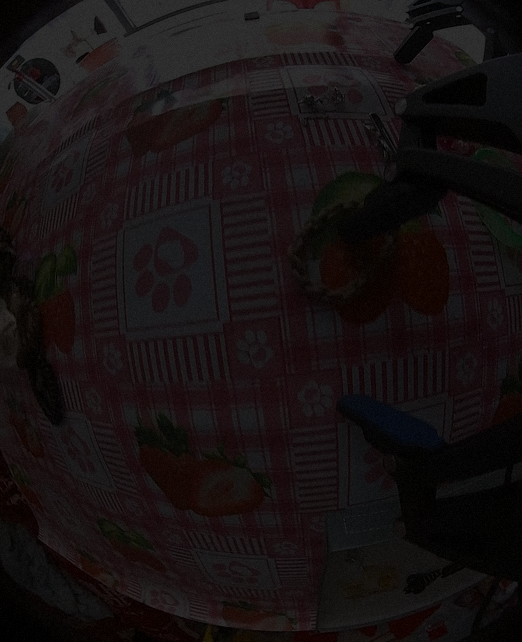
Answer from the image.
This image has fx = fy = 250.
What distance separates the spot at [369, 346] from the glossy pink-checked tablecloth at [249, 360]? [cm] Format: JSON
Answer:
{"value_cm": 6.1}
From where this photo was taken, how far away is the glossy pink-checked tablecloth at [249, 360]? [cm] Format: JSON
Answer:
{"value_cm": 12.2}
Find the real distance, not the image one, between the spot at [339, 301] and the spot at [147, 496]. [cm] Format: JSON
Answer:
{"value_cm": 18.9}
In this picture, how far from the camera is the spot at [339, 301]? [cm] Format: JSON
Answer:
{"value_cm": 11.7}
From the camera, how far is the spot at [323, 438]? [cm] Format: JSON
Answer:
{"value_cm": 11.9}
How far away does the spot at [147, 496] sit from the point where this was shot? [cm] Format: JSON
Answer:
{"value_cm": 13.0}
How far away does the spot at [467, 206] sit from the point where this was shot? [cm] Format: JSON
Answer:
{"value_cm": 10.9}
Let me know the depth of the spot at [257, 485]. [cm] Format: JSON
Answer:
{"value_cm": 12.3}
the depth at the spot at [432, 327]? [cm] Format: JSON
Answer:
{"value_cm": 11.3}
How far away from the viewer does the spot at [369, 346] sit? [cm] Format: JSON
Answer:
{"value_cm": 11.7}
